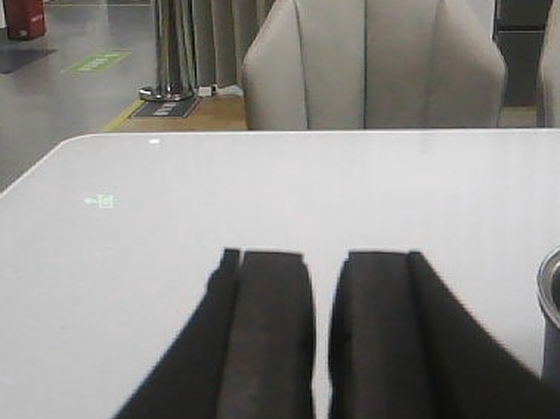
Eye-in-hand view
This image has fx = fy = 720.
Answer this for the image: point <248, 257> closer to the camera than point <368, 101>?
yes
From where the camera stands, is point <433, 161> or point <260, 95> closer?
point <433, 161>
Are the camera and point <430, 298> separated by more than 23 cm?
no
